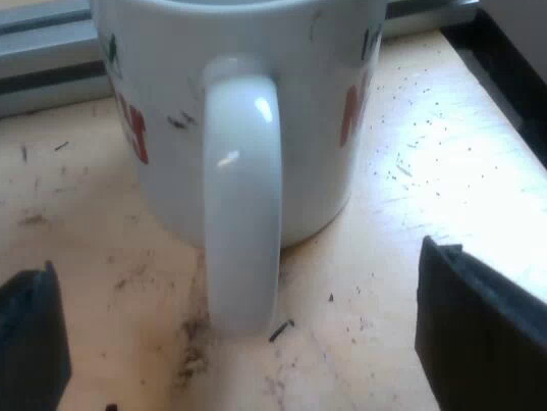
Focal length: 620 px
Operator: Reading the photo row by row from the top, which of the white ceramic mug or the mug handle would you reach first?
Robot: the white ceramic mug
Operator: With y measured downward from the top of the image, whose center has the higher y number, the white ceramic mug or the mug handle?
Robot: the mug handle
